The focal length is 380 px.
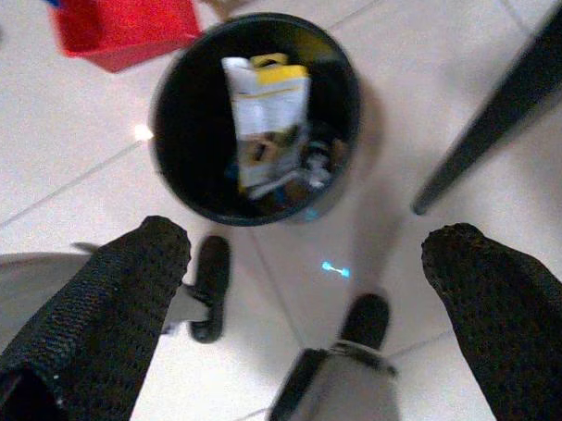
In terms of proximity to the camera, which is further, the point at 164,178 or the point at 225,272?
the point at 225,272

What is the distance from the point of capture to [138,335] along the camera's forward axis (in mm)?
77

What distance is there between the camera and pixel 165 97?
0.495 m

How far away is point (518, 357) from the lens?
0.069m

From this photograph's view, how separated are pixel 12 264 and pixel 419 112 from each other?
23.21 inches

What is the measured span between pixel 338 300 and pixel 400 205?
18.8 cm

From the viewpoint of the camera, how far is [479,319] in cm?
8.2

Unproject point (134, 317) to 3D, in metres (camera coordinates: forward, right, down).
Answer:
(0.075, -0.029, 0.021)

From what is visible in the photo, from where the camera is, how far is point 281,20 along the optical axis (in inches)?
17.80

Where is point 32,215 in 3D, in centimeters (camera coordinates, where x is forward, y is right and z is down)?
(79.3, -52.6, 1.0)

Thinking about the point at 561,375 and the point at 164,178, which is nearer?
the point at 561,375

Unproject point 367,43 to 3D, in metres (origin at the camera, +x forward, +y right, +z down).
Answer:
(0.654, 0.153, -0.296)

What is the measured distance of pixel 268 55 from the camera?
1.674 ft

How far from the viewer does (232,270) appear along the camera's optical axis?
679mm

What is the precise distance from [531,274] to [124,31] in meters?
0.932

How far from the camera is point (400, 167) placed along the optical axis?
2.024 ft

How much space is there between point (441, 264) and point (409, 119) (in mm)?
579

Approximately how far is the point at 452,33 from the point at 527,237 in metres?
0.359

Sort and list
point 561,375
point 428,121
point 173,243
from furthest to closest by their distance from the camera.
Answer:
point 428,121
point 173,243
point 561,375

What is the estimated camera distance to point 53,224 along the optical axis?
0.777 m

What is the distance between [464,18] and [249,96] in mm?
411

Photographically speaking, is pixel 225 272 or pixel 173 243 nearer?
pixel 173 243

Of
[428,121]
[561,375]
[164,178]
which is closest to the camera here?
[561,375]
